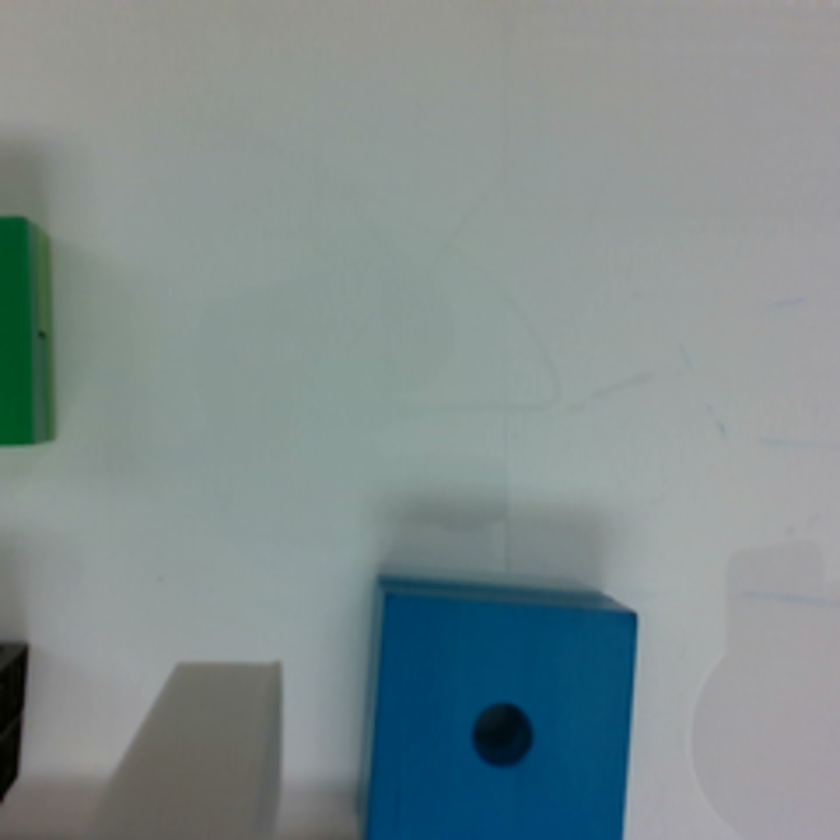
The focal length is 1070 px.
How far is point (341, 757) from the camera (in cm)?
31.6
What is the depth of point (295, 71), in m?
0.313
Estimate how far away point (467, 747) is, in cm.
28.8
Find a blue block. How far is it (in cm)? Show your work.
Location: (502, 680)
Edges: (371, 705), (629, 723)
Apparent span = √((629 − 371)² + (723 − 705)²) = 259 px
True span ≈ 7.0 cm
Distance = focal length × true span / apparent span = 1070 × 7.0 / 259 = 28.9 cm
